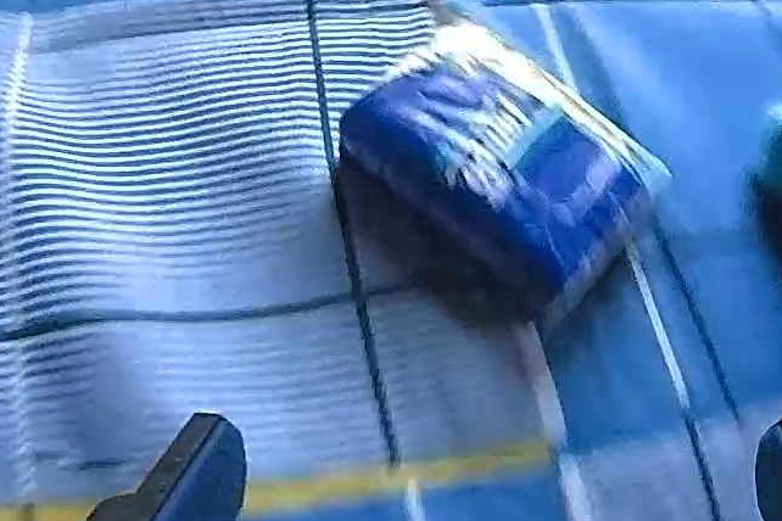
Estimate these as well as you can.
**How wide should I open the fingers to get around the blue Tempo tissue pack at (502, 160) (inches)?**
about 2.8 inches

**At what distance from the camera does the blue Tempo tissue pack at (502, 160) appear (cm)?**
about 18.0 centimeters

